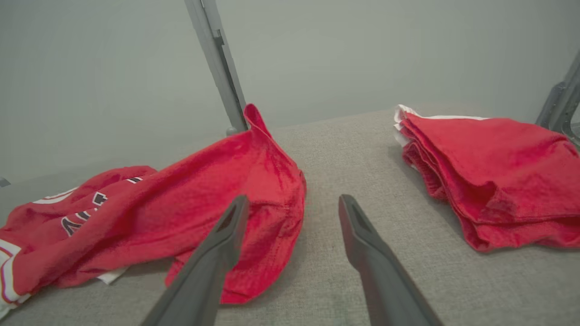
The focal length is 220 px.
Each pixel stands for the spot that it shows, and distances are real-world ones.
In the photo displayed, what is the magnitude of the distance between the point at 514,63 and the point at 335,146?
2.373 ft

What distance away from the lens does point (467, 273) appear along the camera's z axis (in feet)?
0.511

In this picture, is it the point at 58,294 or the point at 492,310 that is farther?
the point at 58,294

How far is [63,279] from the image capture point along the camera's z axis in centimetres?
19.2

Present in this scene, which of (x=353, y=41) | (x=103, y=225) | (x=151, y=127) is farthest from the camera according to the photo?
(x=151, y=127)

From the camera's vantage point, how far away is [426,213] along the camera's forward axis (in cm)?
20.0

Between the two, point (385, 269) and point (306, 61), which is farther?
point (306, 61)

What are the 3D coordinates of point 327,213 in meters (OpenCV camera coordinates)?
(0.038, 0.032, 0.215)

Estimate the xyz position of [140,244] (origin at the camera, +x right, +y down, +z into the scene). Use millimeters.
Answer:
(-122, 53, 183)

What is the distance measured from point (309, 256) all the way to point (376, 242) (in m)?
0.114

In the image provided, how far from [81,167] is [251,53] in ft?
1.547

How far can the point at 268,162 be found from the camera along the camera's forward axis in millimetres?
192

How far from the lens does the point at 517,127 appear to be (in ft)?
0.705

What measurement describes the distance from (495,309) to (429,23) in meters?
0.678

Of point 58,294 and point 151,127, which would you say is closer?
point 58,294

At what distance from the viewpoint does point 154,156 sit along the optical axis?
0.394 meters

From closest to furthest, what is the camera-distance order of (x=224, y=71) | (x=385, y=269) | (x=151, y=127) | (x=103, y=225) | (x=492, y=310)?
(x=385, y=269) → (x=492, y=310) → (x=103, y=225) → (x=224, y=71) → (x=151, y=127)

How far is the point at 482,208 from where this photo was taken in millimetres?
161

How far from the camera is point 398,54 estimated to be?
60.1cm

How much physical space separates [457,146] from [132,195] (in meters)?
0.284

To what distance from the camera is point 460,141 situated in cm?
20.8

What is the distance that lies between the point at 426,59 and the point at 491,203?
0.623 metres

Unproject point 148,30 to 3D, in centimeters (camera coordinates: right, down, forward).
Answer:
(-35.7, -38.5, 55.9)
